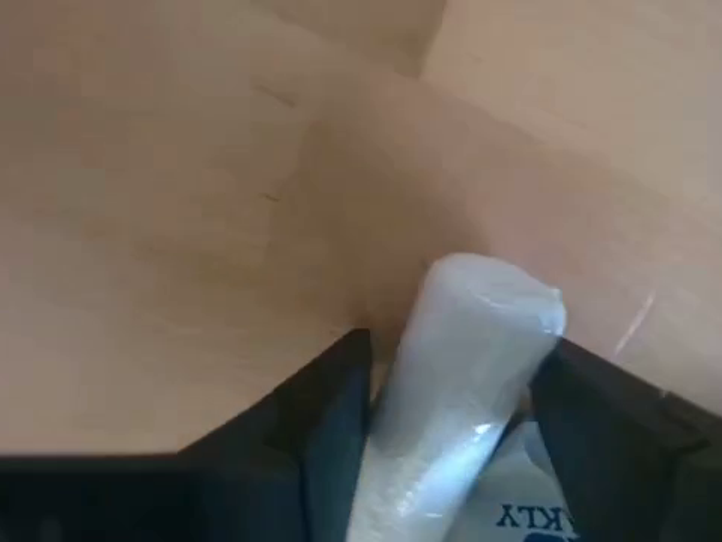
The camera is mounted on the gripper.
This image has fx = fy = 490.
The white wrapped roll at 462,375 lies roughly 24 mm from the fingertips.
